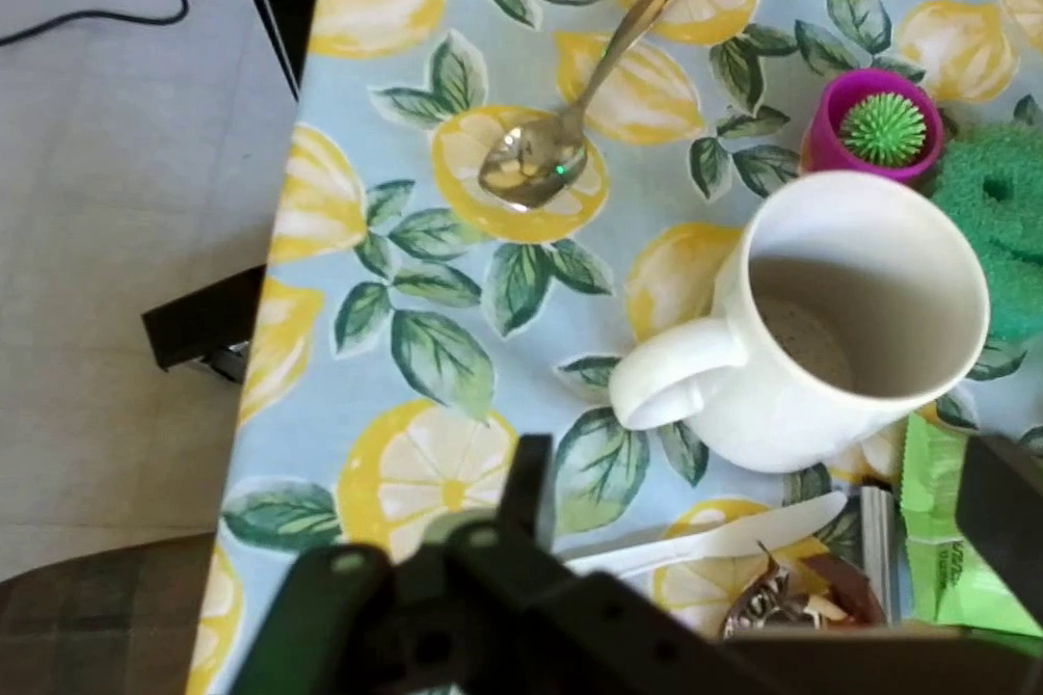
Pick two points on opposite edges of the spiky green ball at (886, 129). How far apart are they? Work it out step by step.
Physical size ~ 3.7 cm
Endpoints: (849, 111), (921, 147)
Apparent size = sqrt((921 - 849)**2 + (147 - 111)**2) = 80 px
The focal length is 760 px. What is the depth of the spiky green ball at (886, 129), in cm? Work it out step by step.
Depth = focal length * physical size / apparent size = 760 * 3.7 / 80 = 35.1 cm
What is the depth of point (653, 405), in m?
0.271
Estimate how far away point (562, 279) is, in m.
0.329
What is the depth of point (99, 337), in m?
1.009
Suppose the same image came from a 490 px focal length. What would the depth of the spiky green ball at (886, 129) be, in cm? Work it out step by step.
Depth = focal length * physical size / apparent size = 490 * 3.7 / 80 = 22.7 cm
